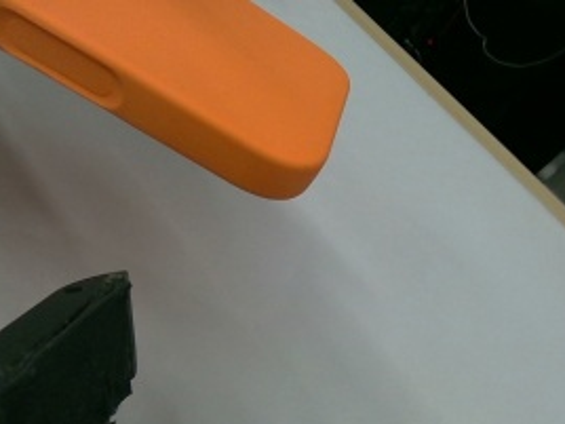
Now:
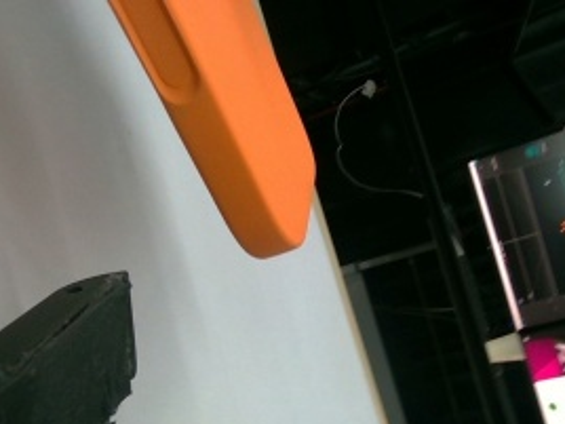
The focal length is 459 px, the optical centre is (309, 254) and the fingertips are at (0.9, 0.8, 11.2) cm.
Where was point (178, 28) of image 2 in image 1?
[76, 46]
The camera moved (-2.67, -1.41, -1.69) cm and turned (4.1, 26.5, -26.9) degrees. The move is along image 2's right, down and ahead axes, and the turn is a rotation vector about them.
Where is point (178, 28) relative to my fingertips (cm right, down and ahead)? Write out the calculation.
Match in image 1: (76, 46)
Lens distortion: small
Without the rotation = (76, 46) rotated by (-4.1, -26.5, 26.9) degrees = (-86, -150)
Disparity in x = -86 - 178 = -264 px
Pixels from centre = -86 - 309 = -395 px
Depth = (focal length · move right - pixels from centre · move ahead) / disparity = (459 · (-2.67) - (-395) · (-1.69)) / (-264) = (-1225.53 - 667.55) / (-264) = -1893.08 / (-264) = 7.2 cm
Right of the camera = (x - centre x) · depth / focal length = (178 - 309) · 7.2 / 459 = -2.1 cm
Down from the camera = (y - centre y) · depth / focal length = (28 - 254) · 7.2 / 459 = -3.5 cm
From the fingertips = (right, down, depth) - fingertips = (-2.1, -3.5, 7.2) - (0.9, 0.8, 11.2) = (-3.0, -4.3, -4.0) cm
Between the fingers? no
